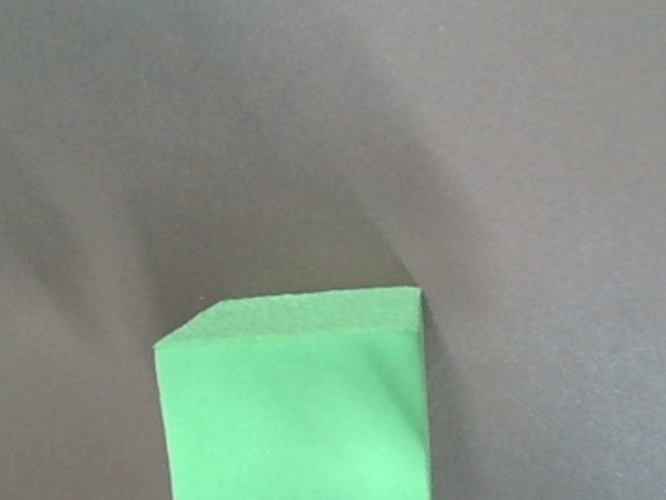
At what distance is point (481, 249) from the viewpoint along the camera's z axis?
8.33 inches

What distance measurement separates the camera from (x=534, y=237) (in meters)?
0.210

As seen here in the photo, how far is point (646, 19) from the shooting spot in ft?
0.648

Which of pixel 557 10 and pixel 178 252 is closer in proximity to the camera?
pixel 557 10

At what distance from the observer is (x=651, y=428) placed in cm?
21.5

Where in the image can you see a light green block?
(296, 434)

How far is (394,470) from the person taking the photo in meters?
0.162

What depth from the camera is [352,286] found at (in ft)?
0.713

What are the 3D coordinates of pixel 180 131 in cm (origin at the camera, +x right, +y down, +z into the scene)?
(-4.4, -3.4, 21.5)

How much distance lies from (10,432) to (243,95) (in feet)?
0.431

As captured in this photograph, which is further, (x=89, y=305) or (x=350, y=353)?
(x=89, y=305)

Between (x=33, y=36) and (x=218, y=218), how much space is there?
0.242 ft

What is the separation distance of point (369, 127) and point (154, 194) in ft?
0.217

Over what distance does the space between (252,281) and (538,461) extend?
103mm

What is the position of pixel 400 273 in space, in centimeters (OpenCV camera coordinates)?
(2.0, 0.7, 21.5)

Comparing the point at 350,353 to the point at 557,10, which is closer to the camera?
the point at 350,353

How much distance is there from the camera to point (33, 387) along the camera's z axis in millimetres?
232

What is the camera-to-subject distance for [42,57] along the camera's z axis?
0.707ft
